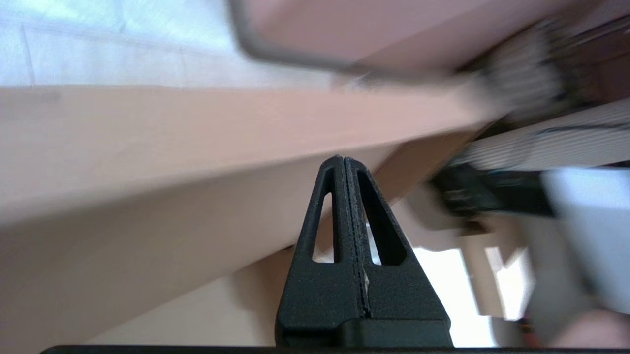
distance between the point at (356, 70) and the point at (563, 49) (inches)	25.6
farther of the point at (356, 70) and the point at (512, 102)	point at (512, 102)
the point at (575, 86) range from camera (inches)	37.3
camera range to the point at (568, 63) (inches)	37.2
